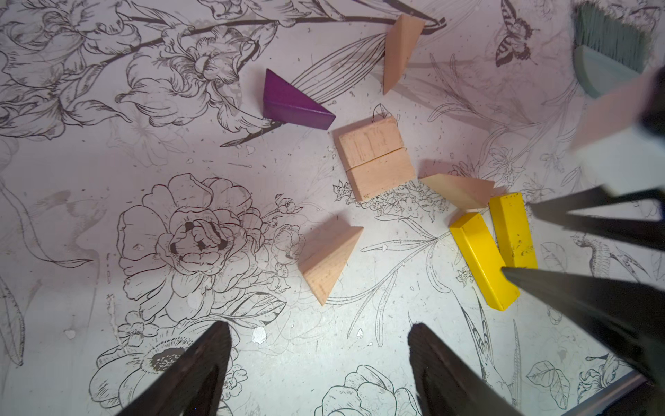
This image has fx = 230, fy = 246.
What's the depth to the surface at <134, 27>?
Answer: Roughly 186 millimeters from the viewpoint.
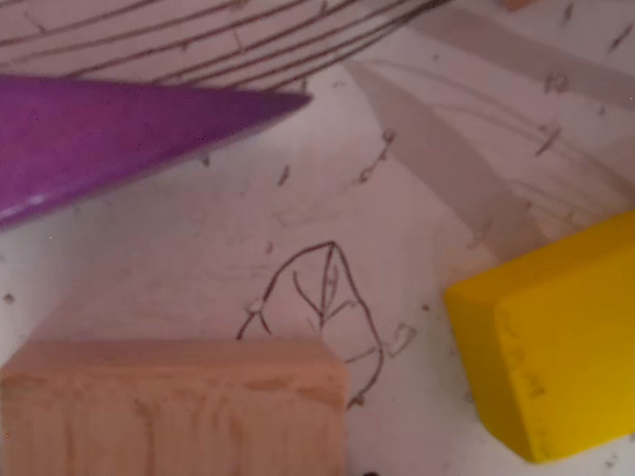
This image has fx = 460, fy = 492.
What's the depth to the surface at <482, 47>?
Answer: Roughly 98 millimeters from the viewpoint.
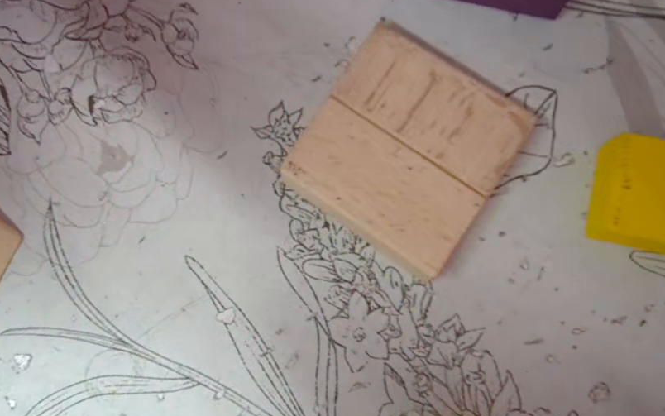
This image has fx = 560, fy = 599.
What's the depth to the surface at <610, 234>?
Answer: Roughly 188 millimeters from the viewpoint.
